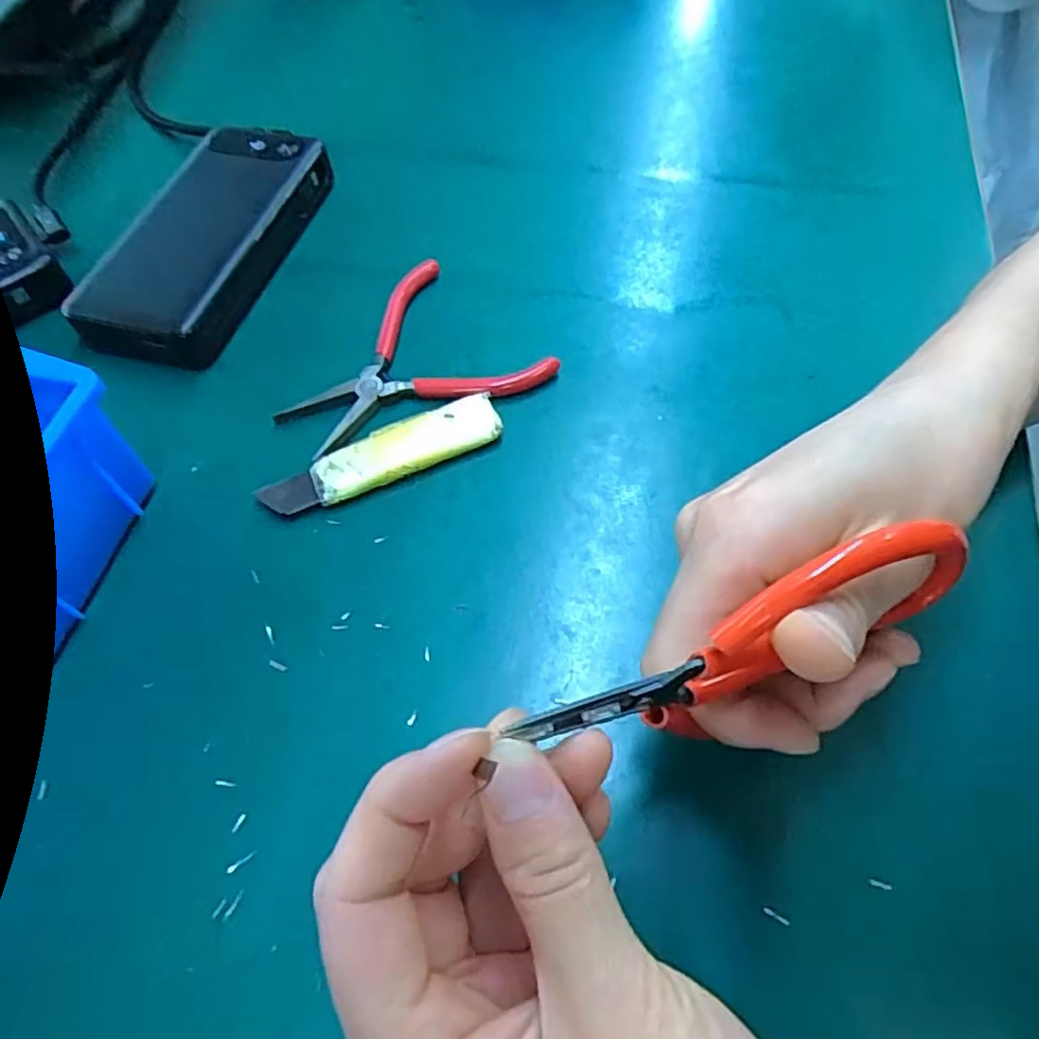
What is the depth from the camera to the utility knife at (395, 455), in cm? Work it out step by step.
Edges: (259, 504), (496, 410)
Physical size across the view: about 10.9 cm
Size in the image = sqrt((496 - 259)^2 + (504 - 410)^2) = 255 px
Focal length: about 710 px
Depth = focal length * physical size / size in the image = 710 * 10.9 / 255 = 30.3 cm
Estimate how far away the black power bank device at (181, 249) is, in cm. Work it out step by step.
Edges: (308, 137), (116, 357)
Physical size across the view: about 15.0 cm
Size in the image = sqrt((308 - 116)^2 + (357 - 137)^2) = 292 px
Depth = focal length * physical size / size in the image = 710 * 15.0 / 292 = 36.5 cm
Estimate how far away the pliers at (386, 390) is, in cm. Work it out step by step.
Edges: (432, 259), (280, 421)
Physical size across the view: about 10.5 cm
Size in the image = sqrt((432 - 280)^2 + (421 - 259)^2) = 222 px
Depth = focal length * physical size / size in the image = 710 * 10.5 / 222 = 33.6 cm
